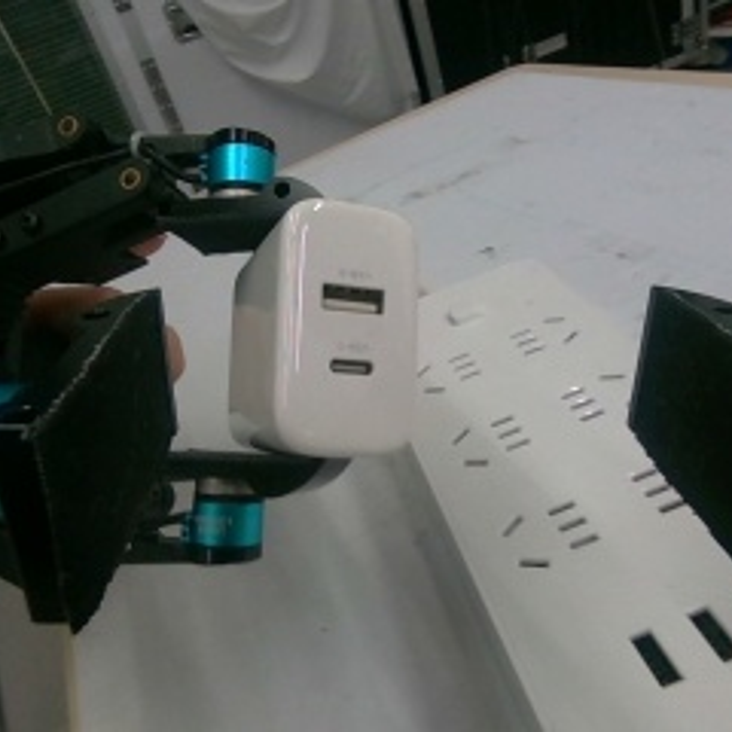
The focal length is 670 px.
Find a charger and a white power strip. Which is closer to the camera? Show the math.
Charger: pixel (324, 285), depth: about 12.4 cm
White power strip: pixel (638, 638), depth: about 14.8 cm
Depths: 12.4 < 14.8
Answer: charger
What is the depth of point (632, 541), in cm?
16.8
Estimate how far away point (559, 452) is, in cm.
20.0
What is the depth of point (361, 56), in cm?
173.8
